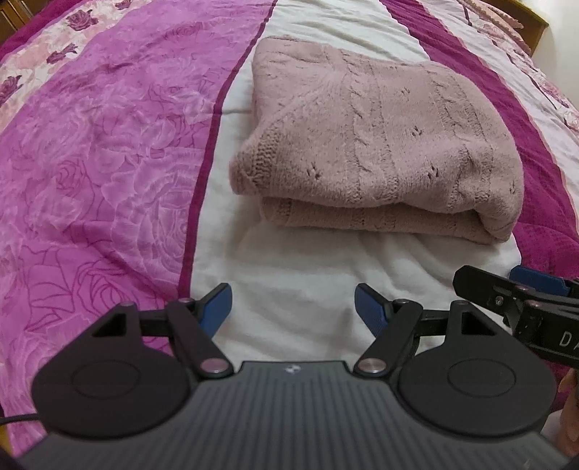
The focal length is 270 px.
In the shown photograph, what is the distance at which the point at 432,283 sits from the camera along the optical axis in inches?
6.51

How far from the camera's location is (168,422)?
1.54 inches

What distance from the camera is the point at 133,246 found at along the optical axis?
6.25 inches

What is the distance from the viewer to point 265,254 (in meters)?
0.170

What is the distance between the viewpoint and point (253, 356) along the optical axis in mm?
140

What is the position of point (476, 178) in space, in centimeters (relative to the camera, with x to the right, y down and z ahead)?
(12.1, -2.9, 14.6)

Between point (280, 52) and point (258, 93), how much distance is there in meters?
0.074

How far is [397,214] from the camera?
0.164 meters

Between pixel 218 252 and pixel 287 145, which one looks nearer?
pixel 287 145

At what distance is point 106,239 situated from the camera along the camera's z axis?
0.158m

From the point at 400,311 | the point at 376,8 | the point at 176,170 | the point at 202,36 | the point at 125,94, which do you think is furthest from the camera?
the point at 376,8

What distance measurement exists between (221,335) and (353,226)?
10.4 cm

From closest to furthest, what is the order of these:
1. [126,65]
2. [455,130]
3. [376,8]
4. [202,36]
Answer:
[455,130] < [126,65] < [202,36] < [376,8]

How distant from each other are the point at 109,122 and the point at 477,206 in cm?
32.8

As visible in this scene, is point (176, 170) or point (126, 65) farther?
point (126, 65)

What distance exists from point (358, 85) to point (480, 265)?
16.9 cm

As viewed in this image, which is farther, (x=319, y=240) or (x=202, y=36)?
(x=202, y=36)

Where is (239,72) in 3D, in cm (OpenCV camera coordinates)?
(-6.4, -17.6, 27.6)

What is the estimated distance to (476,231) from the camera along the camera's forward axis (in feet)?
0.551

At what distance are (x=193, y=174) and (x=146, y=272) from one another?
3.20 inches

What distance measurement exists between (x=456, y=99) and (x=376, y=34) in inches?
12.50

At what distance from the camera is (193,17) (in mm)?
401

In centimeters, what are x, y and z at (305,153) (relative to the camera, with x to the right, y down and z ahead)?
(0.6, -3.5, 13.4)
